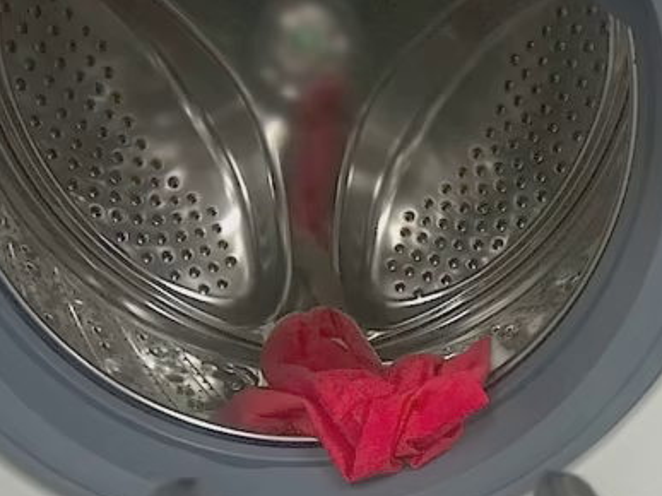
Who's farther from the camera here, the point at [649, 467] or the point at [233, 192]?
the point at [233, 192]
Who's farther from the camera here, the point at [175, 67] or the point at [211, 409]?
the point at [175, 67]
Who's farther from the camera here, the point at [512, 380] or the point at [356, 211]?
the point at [356, 211]
